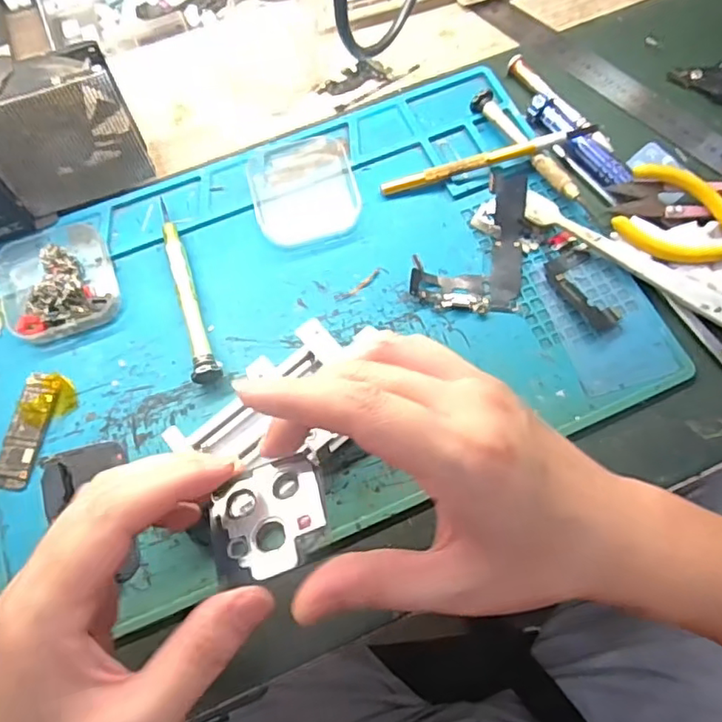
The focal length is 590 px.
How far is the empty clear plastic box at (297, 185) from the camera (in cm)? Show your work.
Edge pixels: (253, 209), (355, 180)
Actual size across the view ≈ 6.7 cm
Size in pixels = √((355 - 253)² + (209 - 180)²) = 106 px
Depth = focal length × actual size / size in pixels = 590 × 6.7 / 106 = 37.3 cm
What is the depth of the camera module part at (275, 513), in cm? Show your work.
Edge pixels: (210, 534), (325, 507)
Actual size across the view ≈ 4.6 cm
Size in pixels = √((325 - 210)² + (534 - 507)²) = 118 px
Depth = focal length × actual size / size in pixels = 590 × 4.6 / 118 = 23.0 cm
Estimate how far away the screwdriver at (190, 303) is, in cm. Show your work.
Edge pixels: (162, 198), (201, 384)
Actual size across the view ≈ 11.2 cm
Size in pixels = √((201 - 162)² + (384 - 198)²) = 190 px
Depth = focal length × actual size / size in pixels = 590 × 11.2 / 190 = 34.8 cm
